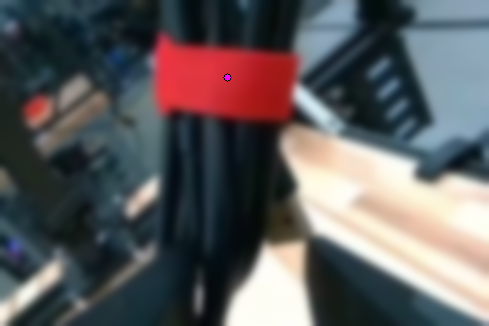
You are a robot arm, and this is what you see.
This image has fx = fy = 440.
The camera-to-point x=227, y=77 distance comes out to 0.08m.
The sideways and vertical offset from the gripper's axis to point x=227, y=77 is 0.01m to the left and 0.04m up.
